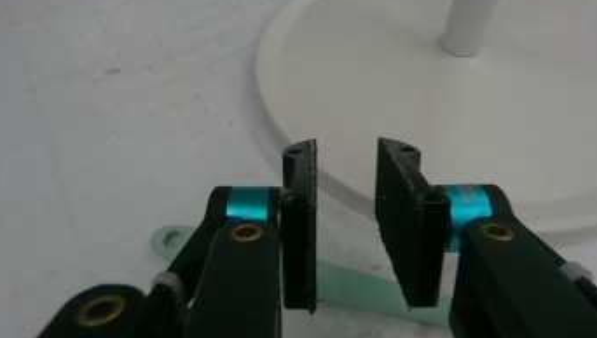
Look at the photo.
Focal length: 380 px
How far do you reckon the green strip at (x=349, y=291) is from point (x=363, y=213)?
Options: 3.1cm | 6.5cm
3.1cm
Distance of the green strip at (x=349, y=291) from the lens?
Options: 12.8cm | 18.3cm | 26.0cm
12.8cm
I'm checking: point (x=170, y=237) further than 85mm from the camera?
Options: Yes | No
Yes
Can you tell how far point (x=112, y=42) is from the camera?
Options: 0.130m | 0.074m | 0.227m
0.227m
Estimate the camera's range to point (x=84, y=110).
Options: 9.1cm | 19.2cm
19.2cm
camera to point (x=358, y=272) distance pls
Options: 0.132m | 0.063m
0.132m
